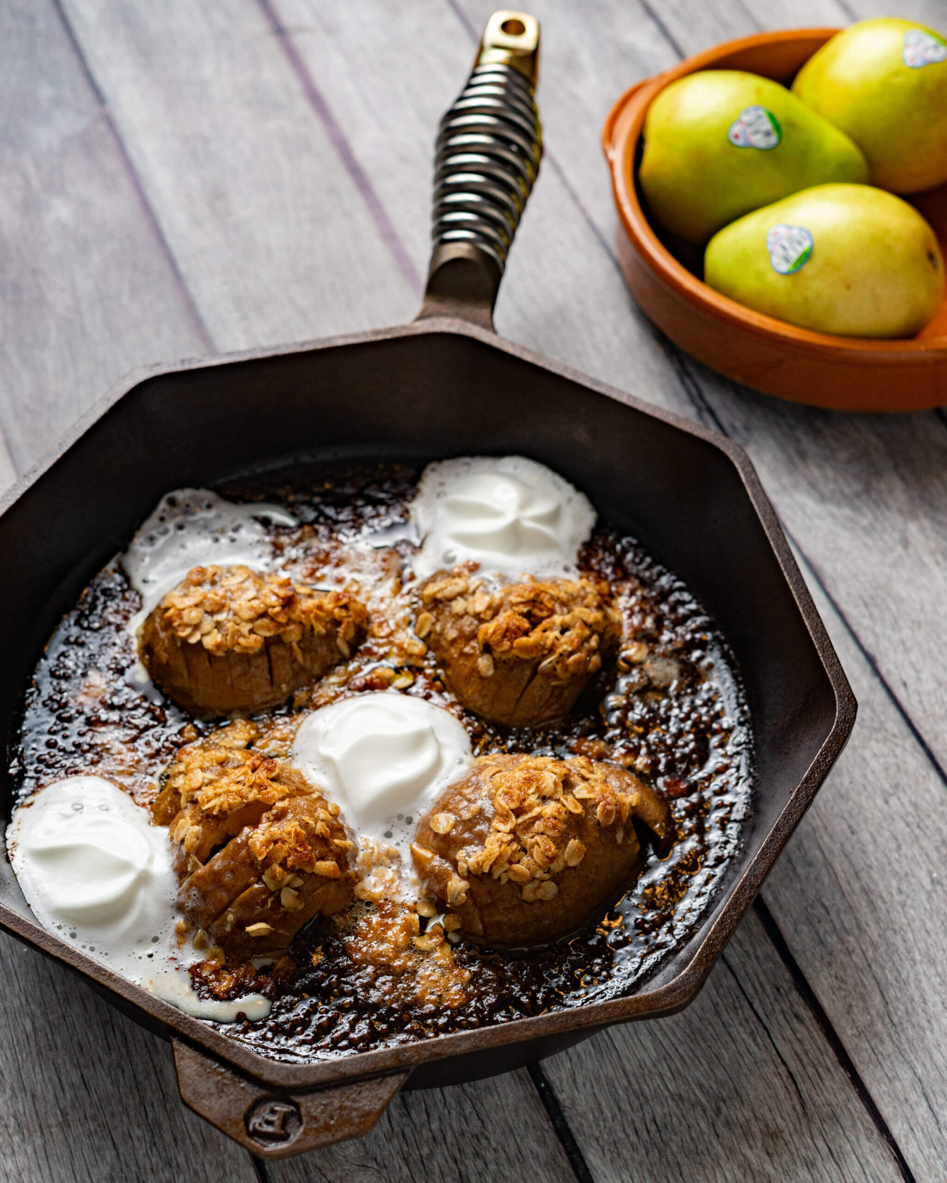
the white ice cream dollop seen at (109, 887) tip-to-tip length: 96 mm.
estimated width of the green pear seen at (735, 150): 63 mm.
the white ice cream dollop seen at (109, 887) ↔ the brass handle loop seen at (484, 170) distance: 308 mm.
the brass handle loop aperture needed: 40 mm.
